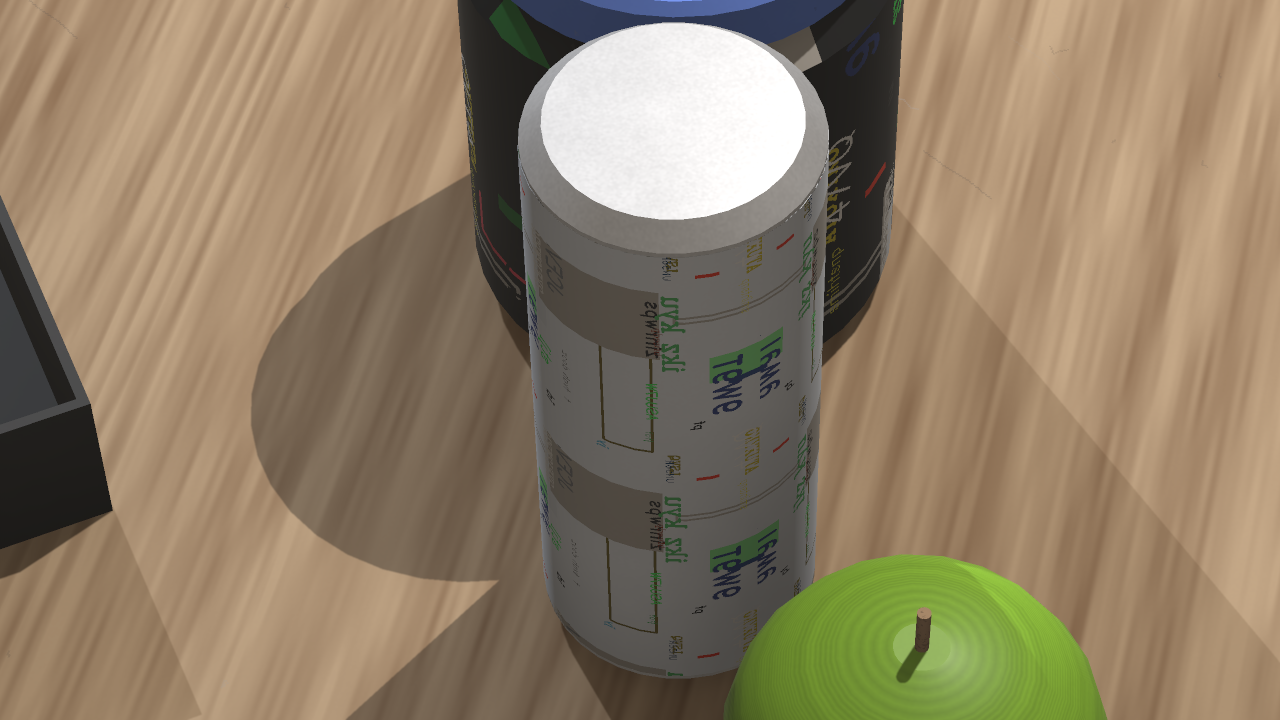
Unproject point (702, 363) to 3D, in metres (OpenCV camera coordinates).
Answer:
(0.011, 0.001, 0.655)

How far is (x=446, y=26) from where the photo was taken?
33.24 inches

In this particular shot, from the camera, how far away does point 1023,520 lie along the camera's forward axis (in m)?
0.76

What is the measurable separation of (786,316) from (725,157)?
0.111 ft

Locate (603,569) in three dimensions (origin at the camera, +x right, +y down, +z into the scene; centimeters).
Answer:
(-0.7, 3.9, 70.9)

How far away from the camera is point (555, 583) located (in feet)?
2.40

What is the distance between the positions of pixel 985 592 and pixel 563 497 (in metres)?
0.08

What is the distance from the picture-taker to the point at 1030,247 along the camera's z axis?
0.80 metres

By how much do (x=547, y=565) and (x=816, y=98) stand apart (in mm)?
126

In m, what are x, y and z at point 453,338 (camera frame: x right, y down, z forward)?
(-0.039, -0.004, 0.788)

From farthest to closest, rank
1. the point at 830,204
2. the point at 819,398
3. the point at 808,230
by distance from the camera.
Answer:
the point at 830,204
the point at 819,398
the point at 808,230

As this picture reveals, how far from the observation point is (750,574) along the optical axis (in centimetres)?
70.9

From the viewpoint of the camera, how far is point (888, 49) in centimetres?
73.3

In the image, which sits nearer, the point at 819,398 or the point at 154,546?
the point at 819,398

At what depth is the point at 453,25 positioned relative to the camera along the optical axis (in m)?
0.84

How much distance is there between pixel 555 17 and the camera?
2.309ft

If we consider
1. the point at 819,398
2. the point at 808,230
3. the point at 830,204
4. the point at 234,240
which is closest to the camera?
the point at 808,230

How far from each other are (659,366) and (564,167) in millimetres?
41

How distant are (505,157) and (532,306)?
0.257 feet

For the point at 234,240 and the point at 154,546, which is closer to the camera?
the point at 154,546

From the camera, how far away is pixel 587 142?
25.27 inches

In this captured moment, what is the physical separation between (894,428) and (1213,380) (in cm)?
6.7
